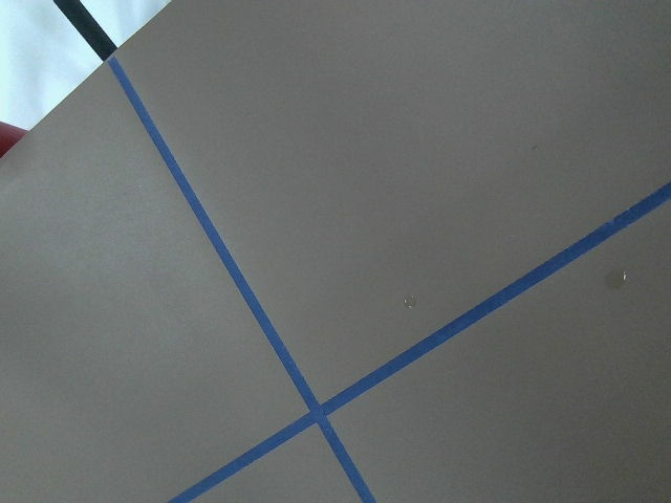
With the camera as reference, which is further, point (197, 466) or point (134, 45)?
point (134, 45)

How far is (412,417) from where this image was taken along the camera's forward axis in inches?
15.15

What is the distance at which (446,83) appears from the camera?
1.281ft

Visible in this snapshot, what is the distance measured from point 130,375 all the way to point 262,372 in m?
0.135

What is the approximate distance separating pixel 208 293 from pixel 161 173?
124 mm

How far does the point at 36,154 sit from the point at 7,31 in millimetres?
270

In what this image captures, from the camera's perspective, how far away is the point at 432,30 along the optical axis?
395 mm

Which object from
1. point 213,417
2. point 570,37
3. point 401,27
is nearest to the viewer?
point 570,37

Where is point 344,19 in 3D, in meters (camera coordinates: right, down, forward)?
(0.007, -0.201, 0.417)

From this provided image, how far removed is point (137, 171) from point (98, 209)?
5.7 centimetres

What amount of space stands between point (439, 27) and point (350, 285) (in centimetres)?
22.1

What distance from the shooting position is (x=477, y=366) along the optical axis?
1.225 ft

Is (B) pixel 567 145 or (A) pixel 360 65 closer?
(B) pixel 567 145

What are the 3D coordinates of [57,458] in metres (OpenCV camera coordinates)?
(-0.274, 0.201, 0.477)

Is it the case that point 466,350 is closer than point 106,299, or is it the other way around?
point 466,350

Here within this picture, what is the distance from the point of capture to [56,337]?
48.4 cm

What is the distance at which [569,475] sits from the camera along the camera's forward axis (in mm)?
352

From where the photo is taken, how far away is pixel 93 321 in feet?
1.550

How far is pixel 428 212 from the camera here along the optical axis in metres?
0.389

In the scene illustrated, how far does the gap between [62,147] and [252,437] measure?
344 millimetres

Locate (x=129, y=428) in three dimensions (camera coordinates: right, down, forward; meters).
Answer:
(-0.193, 0.163, 0.456)

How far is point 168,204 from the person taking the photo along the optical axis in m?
0.456

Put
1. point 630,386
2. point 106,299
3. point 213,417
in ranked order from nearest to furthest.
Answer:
point 630,386
point 213,417
point 106,299
